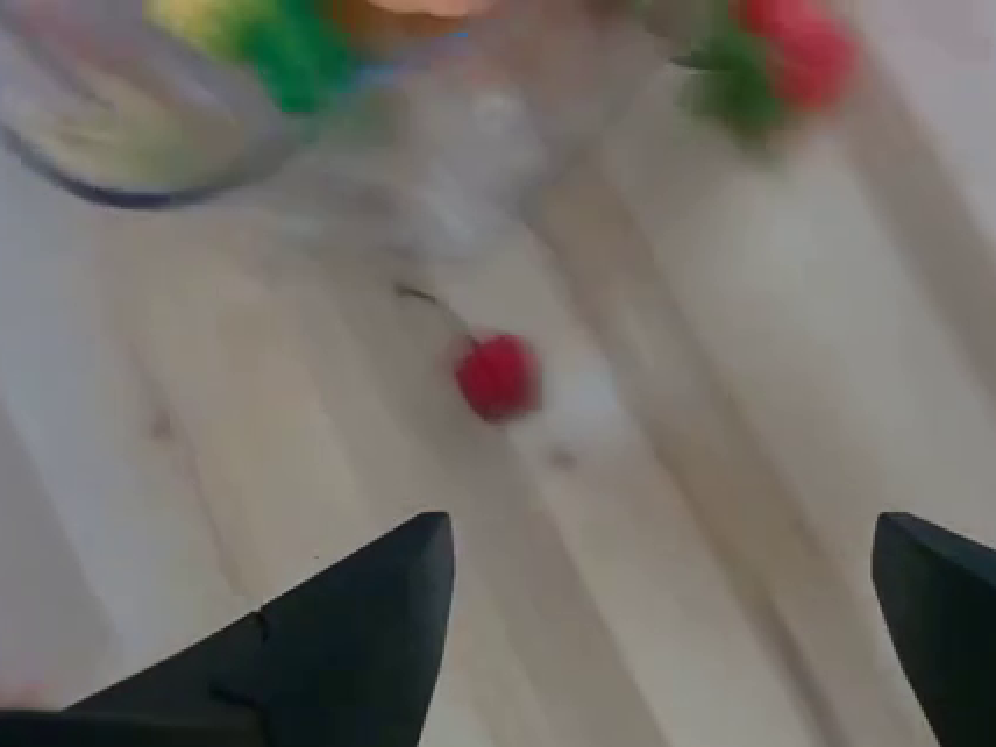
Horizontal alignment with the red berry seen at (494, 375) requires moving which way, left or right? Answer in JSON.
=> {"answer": "left"}
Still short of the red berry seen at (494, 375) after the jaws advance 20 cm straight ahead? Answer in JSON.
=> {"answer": false}
